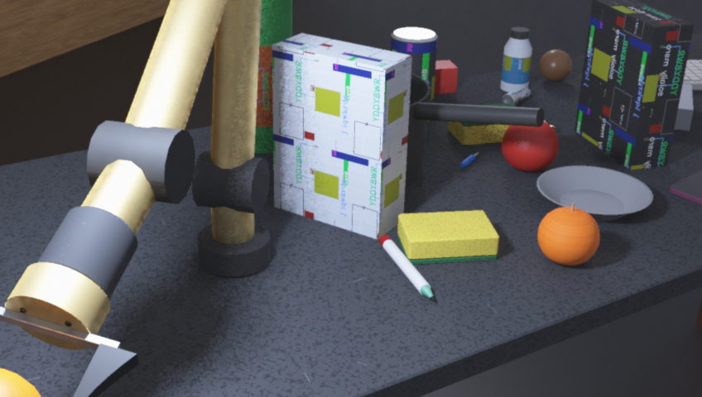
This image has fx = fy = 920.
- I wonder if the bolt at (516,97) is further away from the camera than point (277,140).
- yes
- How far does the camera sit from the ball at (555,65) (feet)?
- roughly 5.2 ft
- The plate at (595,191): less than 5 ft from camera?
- yes
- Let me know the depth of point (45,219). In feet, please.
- roughly 3.6 ft
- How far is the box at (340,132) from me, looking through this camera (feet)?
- roughly 3.4 ft
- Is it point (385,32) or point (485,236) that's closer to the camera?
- point (485,236)
